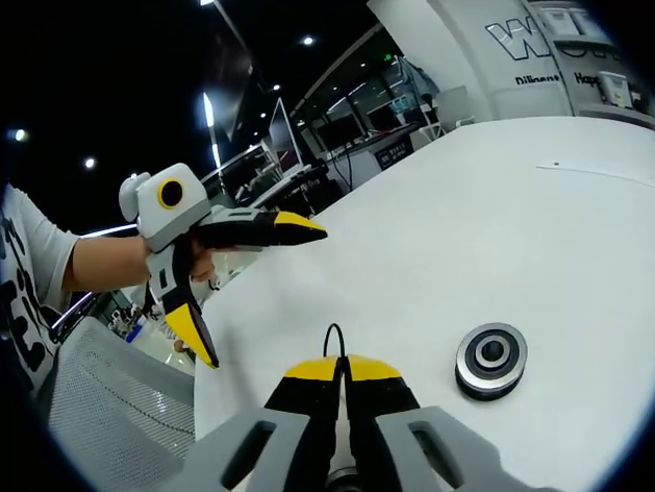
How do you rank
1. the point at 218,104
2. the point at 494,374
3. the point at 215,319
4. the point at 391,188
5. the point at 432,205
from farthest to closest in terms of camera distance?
the point at 218,104 > the point at 391,188 > the point at 215,319 > the point at 432,205 > the point at 494,374

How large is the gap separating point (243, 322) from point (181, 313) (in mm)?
180

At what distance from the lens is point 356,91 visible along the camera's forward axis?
10.996 ft

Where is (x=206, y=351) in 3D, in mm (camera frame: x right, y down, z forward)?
(-70, 60, 103)

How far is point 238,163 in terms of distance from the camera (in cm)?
444.7

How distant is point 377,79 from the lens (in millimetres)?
2883

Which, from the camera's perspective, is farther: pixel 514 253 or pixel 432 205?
pixel 432 205

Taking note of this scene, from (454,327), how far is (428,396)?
52mm

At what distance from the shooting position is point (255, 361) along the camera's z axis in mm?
201

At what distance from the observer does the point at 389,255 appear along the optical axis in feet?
0.80

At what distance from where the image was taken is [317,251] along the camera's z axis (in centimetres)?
36.1

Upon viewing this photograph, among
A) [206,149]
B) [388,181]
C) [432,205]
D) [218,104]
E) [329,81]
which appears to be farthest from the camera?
[206,149]

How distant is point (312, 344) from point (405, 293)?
0.310 ft

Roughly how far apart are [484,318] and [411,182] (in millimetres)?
357

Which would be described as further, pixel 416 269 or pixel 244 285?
pixel 244 285

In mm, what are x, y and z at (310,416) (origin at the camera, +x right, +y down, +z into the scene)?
(-6, 52, 53)

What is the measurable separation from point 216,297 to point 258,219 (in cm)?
33.9

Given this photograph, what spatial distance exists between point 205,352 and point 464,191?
35.3 cm

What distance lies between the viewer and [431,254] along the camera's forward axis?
20.5 cm

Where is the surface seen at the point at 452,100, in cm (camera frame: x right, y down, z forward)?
(121.9, -146.2, 157.7)

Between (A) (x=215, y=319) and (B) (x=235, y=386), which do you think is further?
(A) (x=215, y=319)

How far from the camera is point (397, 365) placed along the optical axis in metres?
0.13

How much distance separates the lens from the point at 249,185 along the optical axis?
3666 mm
